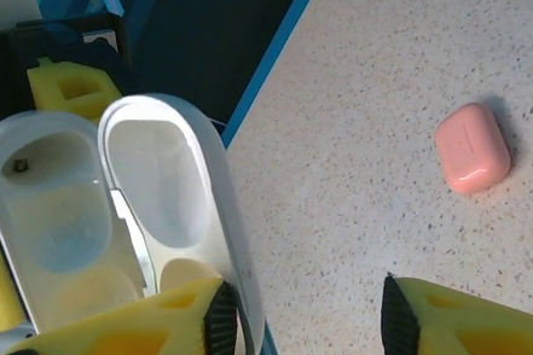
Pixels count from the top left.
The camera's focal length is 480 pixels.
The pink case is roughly 43 mm across.
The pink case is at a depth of 296 mm.
